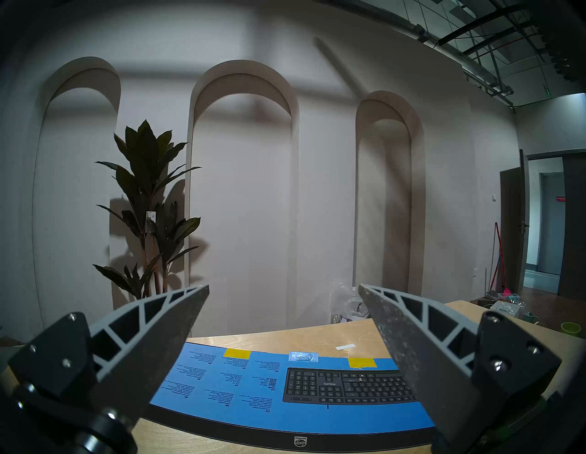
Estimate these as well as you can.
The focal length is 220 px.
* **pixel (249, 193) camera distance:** 5.7 feet
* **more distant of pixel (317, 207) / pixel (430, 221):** Pixel (430, 221)
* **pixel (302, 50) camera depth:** 5.4 feet
